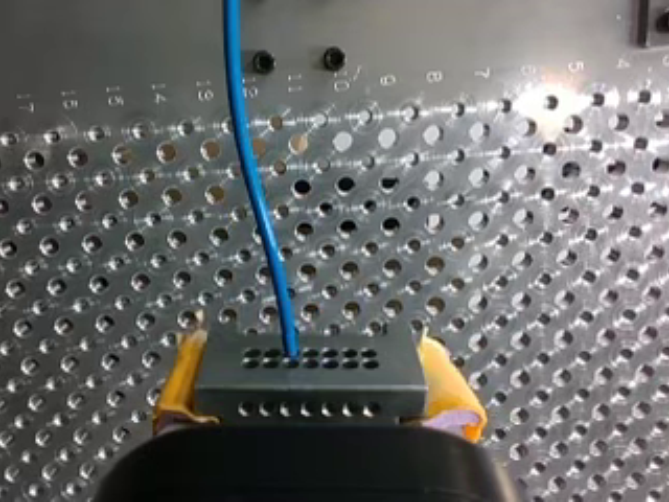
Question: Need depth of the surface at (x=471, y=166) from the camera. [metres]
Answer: 0.288 metres, roughly.

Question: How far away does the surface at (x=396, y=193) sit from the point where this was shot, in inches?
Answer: Somewhere near 11.4 inches.

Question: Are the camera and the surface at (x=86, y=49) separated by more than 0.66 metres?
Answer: Nope

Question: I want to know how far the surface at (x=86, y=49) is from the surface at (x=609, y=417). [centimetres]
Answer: approx 30.1 centimetres

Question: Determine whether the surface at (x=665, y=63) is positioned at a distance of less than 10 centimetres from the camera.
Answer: Nope

